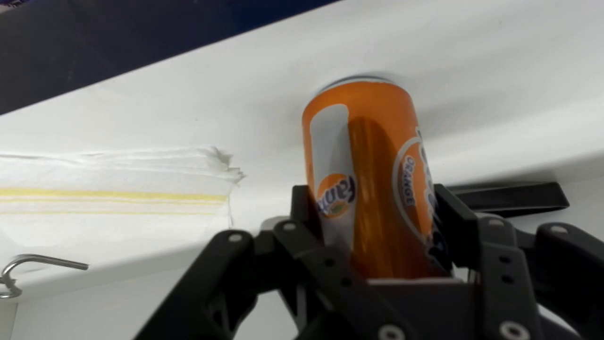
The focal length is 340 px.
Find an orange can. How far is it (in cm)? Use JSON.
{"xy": [373, 151], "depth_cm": 14.0}
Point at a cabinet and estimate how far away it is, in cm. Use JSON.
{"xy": [500, 71], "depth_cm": 17.0}
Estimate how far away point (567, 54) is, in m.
0.166
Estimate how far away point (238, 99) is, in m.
0.160
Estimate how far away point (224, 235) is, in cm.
11.9
